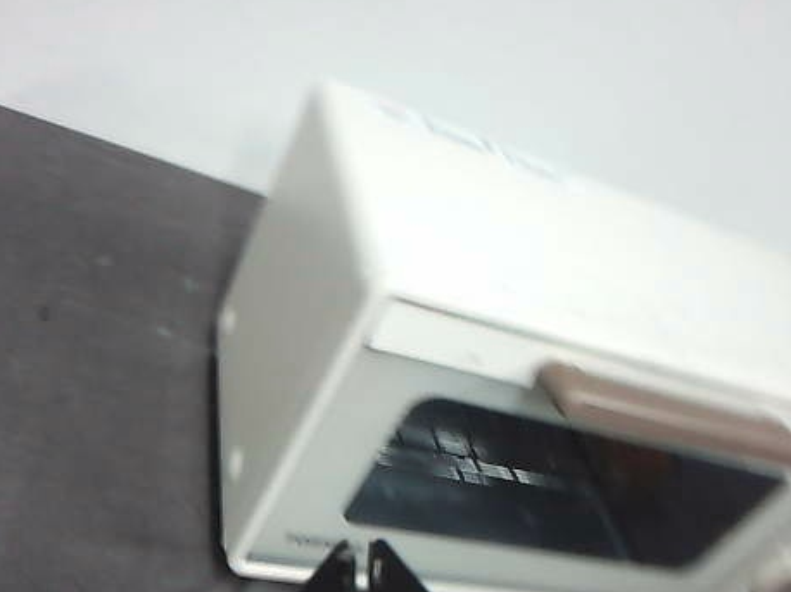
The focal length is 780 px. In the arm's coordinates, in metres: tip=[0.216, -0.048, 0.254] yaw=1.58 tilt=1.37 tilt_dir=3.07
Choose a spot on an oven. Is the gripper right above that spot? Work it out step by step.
Oven: pixel (541, 411)
Spot straight below the gripper: below the image
Offset right in the image ≈ 0.108 m
Offset up in the image ≈ 0.178 m
Image right, in the arm's axes = (cos(yaw), sin(yaw)) = (cos(1.58), sin(1.58)) = (-0.009, 1.000)
Image up, in the arm's axes = (-sin(yaw), cos(yaw)) = (-1.000, -0.009)
Move = offset right × image right + offset up × image up = 0.108 × (-0.009, 1.000) + 0.178 × (-1.000, -0.009) = (-0.179, 0.106) m
New position = tip + move = (0.216, -0.048) + (-0.179, 0.106) = (0.037, 0.058) m
Distance to move = √((-0.179)² + 0.106²) = 0.208 m
Lined up (within 0.02 m)? 0.208 ≥ 0.02, so no
